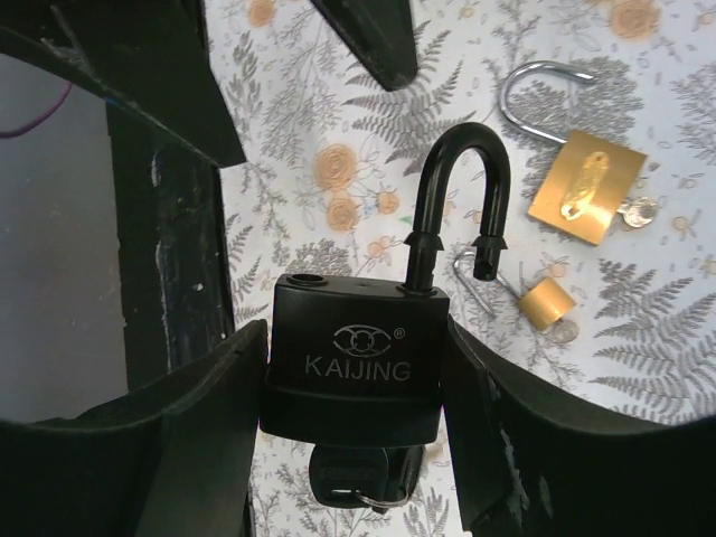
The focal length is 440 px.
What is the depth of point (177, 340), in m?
0.414
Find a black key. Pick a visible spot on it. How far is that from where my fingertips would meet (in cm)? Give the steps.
Where the fingertips would meet: at (354, 330), depth ≈ 14.9 cm
Black key: at (358, 483), depth ≈ 13.9 cm
Forward = object depth − fingertip depth = 13.9 − 14.9 = -1.0 cm
Right of the fingertips ≈ 0.1 cm
Down from the fingertips ≈ 4.8 cm
Total distance = √(forward² + right² + down²) = √((-1.0)² + 0.1² + 4.8²) = 4.9 cm
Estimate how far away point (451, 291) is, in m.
0.330
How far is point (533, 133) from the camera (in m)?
0.314
